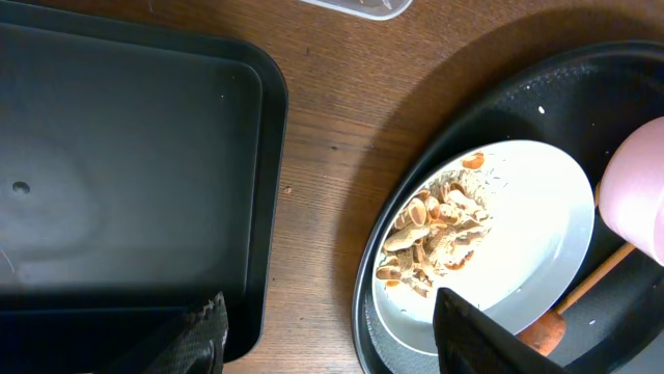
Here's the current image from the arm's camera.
The remaining forward travel before the fingers are even with the white bowl at (515, 276) is 159 mm.
To grasp the white bowl at (515, 276), the jaws have to slide right.
